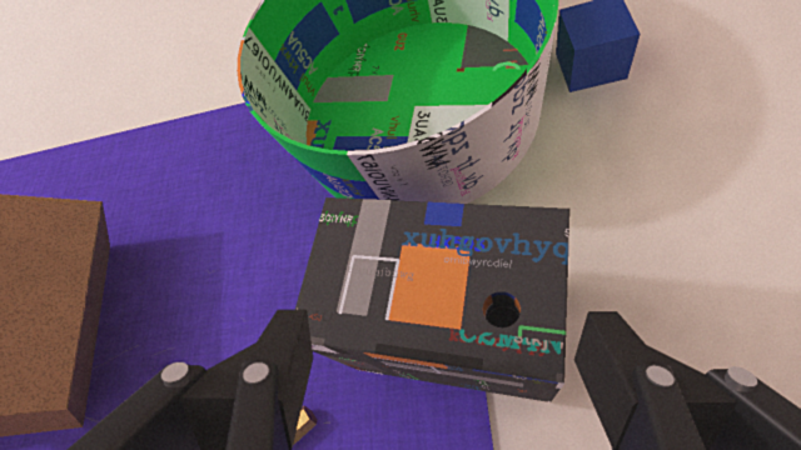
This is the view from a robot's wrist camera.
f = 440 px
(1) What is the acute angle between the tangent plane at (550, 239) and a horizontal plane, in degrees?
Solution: 0
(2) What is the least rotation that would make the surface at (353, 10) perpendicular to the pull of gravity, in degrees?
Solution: 86
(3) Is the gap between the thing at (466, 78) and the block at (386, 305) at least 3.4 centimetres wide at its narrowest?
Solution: No.
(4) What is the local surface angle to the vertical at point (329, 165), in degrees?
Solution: 4
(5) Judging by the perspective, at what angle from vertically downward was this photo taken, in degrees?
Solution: 29
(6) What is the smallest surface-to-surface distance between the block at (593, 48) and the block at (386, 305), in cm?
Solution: 10.3
